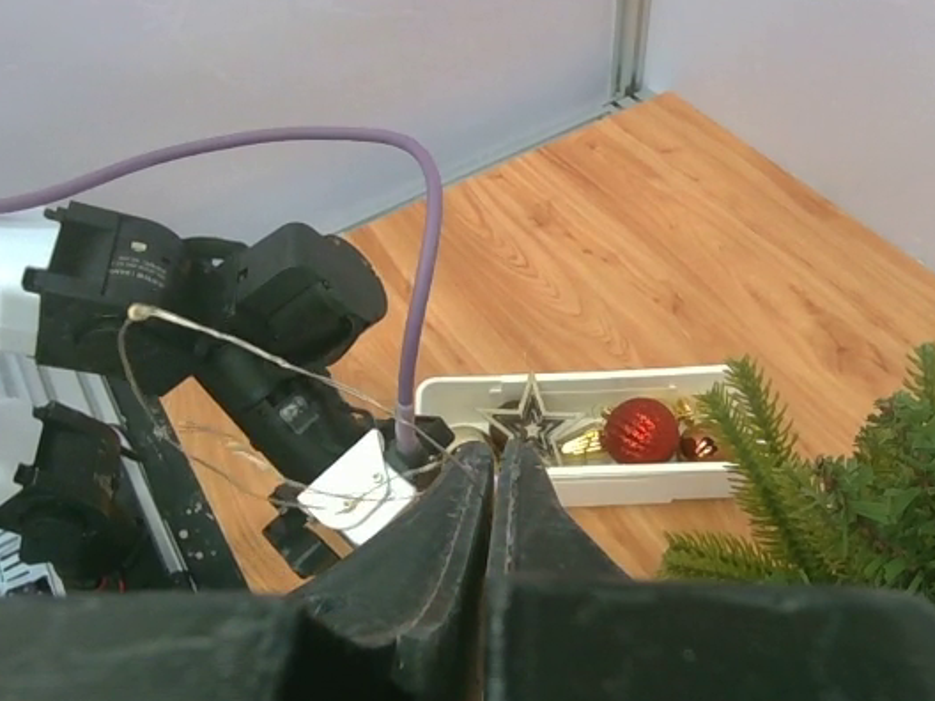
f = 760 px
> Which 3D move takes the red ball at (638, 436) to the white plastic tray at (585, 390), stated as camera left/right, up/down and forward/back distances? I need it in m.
0.036 meters left / 0.033 meters up / 0.053 meters forward
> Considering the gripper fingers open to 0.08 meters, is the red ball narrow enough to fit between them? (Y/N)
Y
